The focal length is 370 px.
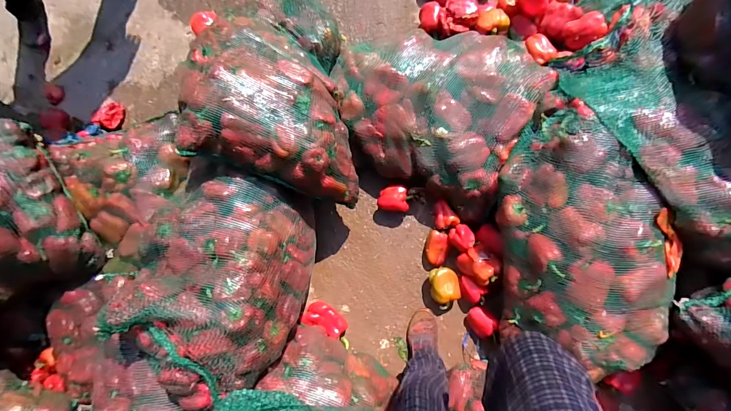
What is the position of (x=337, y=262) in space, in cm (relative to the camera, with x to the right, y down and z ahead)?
(-9.4, 18.8, 121.2)

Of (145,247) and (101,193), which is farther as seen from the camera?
(101,193)

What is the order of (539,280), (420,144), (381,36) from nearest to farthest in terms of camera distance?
1. (539,280)
2. (420,144)
3. (381,36)

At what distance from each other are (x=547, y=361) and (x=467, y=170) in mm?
565

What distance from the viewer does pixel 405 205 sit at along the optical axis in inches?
44.96

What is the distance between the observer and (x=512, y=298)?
3.329 ft

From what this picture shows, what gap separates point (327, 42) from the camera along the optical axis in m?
1.061

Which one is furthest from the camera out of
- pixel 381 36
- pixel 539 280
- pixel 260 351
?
pixel 381 36

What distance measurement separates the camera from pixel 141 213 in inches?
42.32

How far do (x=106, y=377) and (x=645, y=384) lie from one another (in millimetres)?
1434

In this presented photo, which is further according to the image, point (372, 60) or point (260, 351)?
point (372, 60)

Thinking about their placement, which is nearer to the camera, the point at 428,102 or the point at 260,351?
the point at 260,351

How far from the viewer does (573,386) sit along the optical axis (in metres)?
0.534

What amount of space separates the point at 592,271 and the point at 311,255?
2.377ft

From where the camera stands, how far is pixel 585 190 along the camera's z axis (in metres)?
0.858

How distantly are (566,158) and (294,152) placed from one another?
646 mm

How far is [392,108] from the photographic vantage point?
1.049m

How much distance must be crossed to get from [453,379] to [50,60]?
1.838 metres

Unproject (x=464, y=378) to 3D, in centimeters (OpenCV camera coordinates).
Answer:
(27.6, 48.3, 102.8)

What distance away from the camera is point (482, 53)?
1.013m

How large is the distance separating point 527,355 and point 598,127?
57.5cm

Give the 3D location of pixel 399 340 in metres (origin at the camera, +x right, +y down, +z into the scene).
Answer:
(0.107, 0.429, 1.168)

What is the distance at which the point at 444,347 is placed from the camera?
1.136 m
